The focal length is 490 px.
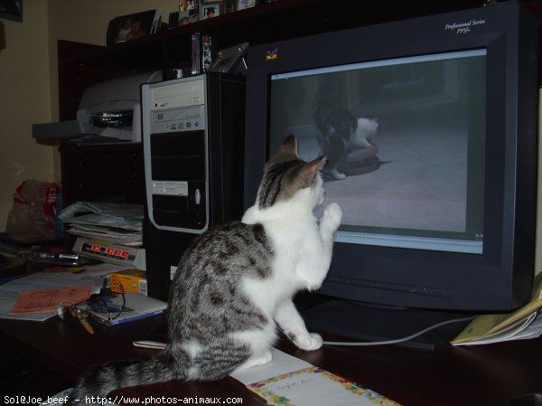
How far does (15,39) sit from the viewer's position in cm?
233

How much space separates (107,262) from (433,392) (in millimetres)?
1124

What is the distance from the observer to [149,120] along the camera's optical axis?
1177 millimetres

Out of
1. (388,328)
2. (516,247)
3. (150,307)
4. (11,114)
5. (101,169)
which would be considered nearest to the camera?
(516,247)

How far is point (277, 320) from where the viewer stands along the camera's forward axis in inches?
37.0

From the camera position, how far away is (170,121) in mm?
1132

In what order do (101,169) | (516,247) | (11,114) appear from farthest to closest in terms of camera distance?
(11,114) → (101,169) → (516,247)

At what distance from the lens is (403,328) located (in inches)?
37.6

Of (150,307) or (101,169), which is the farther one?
(101,169)

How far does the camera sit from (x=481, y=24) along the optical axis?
0.80 metres

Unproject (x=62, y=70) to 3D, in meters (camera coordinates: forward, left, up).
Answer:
(1.76, 0.76, 0.48)

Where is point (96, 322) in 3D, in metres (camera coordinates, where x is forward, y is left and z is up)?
(1.07, 0.39, -0.26)

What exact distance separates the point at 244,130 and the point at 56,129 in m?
0.81

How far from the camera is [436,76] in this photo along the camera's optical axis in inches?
33.6

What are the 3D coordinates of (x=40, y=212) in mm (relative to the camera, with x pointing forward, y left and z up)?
(2223, 1057, -41)

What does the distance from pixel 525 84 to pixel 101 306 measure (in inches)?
38.5

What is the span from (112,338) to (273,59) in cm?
67

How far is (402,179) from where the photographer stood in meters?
0.89

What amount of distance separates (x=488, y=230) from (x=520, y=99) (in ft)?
0.71

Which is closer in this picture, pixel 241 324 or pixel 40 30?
pixel 241 324

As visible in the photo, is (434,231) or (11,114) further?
(11,114)

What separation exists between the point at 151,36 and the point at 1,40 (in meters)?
1.26

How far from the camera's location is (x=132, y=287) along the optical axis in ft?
4.21
